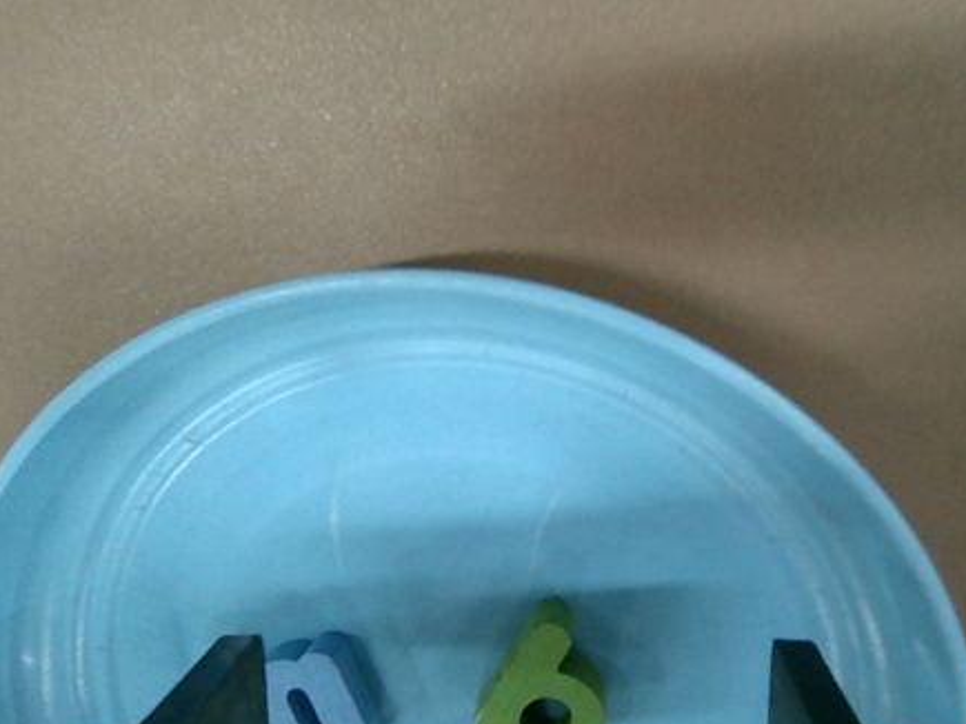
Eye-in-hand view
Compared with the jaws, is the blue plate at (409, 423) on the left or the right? left
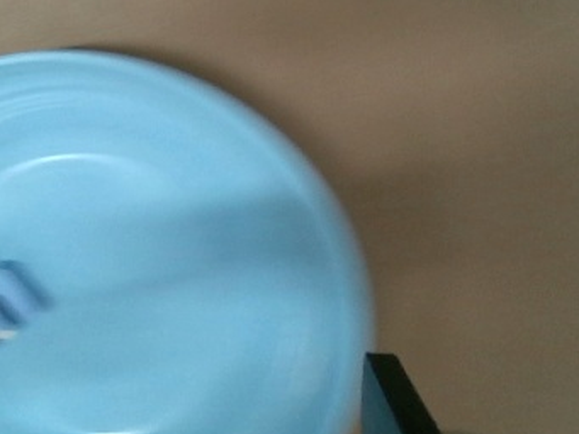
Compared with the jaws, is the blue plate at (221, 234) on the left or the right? right
